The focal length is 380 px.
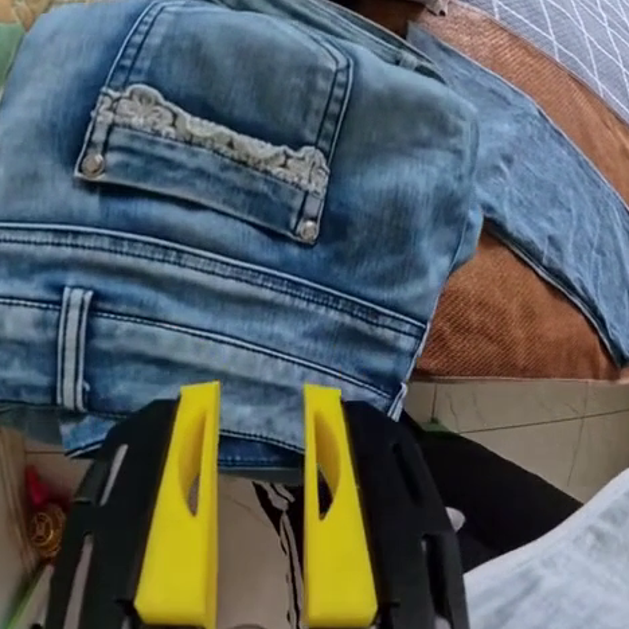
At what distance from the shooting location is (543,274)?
942 millimetres

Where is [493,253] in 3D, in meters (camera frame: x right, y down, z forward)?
(0.430, -0.157, 0.873)

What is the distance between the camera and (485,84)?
2.811 feet

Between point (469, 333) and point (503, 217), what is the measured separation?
291 millimetres

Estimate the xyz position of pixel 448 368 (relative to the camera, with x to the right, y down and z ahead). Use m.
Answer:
(0.322, 0.121, 0.881)

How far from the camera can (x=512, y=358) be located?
0.927m

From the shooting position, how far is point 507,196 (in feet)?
2.849

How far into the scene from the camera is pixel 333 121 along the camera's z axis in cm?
32.1

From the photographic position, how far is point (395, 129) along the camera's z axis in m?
0.345

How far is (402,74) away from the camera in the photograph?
33.6 centimetres

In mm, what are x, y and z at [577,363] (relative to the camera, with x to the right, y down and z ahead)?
(838, 115, 1055)

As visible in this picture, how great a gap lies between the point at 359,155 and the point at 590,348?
114.8 centimetres

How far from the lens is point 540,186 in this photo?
3.071ft

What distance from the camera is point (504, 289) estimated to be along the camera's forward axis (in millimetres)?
891
